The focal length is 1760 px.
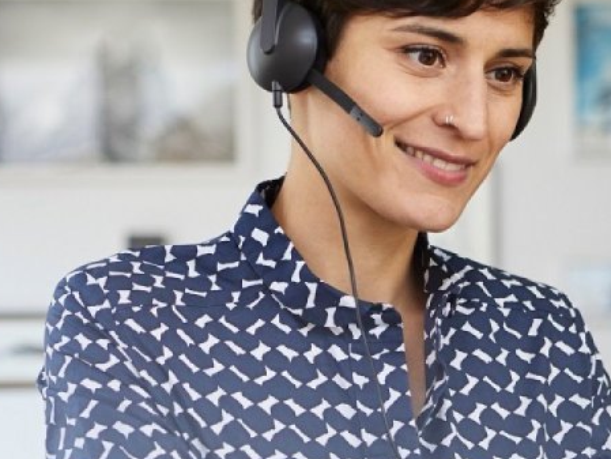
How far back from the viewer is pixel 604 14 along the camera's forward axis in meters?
4.79

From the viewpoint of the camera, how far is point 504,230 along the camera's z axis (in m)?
4.69

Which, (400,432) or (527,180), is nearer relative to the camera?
(400,432)

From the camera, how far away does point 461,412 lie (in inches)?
59.0

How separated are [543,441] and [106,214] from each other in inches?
126

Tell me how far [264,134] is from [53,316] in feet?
10.7

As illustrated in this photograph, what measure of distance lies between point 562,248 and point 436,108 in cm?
329

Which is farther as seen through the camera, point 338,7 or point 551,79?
point 551,79

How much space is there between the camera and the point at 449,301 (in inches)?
62.6

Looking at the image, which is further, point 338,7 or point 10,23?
point 10,23

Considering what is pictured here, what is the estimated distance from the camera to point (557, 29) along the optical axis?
188 inches

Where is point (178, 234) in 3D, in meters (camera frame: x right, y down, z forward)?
(-0.33, 0.01, 4.63)

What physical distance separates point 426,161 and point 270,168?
3186 mm

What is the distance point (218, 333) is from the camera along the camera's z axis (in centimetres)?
146

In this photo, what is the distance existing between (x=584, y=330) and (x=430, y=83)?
34cm

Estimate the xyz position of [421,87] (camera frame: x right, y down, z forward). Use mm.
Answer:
(95, -117, 1461)

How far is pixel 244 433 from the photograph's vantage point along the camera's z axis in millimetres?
1402

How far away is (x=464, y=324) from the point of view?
158cm

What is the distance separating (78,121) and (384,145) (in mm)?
3247

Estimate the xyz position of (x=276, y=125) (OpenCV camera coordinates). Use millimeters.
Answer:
(-76, -275, 4704)

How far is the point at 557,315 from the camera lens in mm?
1647
